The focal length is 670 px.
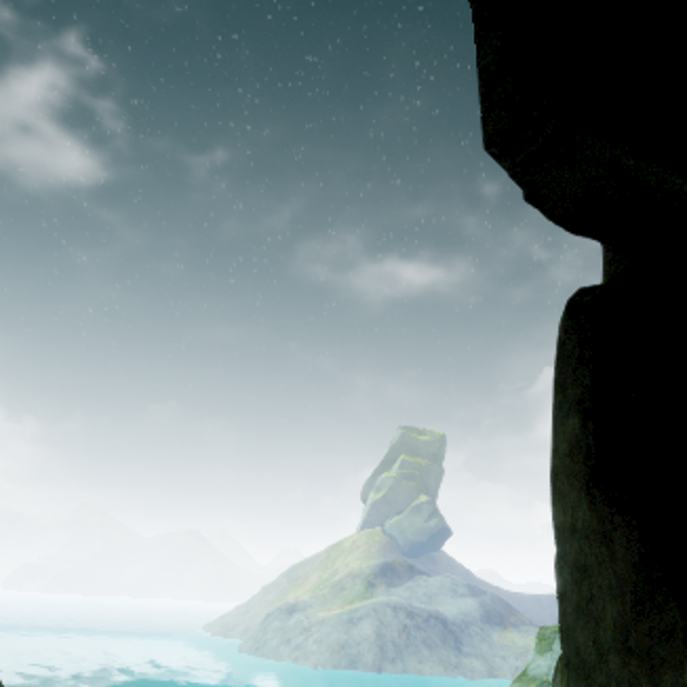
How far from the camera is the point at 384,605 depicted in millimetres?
48240

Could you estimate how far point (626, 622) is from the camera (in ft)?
5.62

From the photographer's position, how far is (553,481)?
2193 millimetres

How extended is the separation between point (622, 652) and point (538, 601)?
79167 mm

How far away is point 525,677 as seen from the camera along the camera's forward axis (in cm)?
1099

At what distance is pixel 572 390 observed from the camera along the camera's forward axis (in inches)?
86.1

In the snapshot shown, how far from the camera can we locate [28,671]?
6771cm

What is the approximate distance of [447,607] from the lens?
170 feet

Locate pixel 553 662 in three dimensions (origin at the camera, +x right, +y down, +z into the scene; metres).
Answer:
(3.49, 5.34, 10.82)

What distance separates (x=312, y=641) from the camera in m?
46.6

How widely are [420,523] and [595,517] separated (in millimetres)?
75555

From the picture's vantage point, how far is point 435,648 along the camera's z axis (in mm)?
45387

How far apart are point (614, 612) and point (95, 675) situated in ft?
255

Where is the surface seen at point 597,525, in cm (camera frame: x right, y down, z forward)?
(73, 53, 189)

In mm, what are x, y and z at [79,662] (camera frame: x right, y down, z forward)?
(-28055, 34472, 69229)
